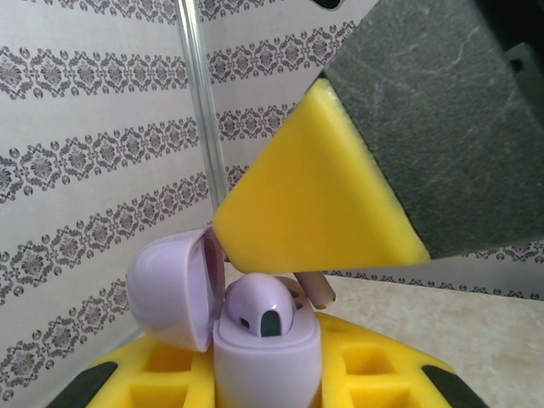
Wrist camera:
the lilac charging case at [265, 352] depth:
5 centimeters
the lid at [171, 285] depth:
6 centimeters
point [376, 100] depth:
5 centimeters
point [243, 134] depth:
80 centimeters
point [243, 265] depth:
7 centimeters
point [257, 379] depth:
5 centimeters
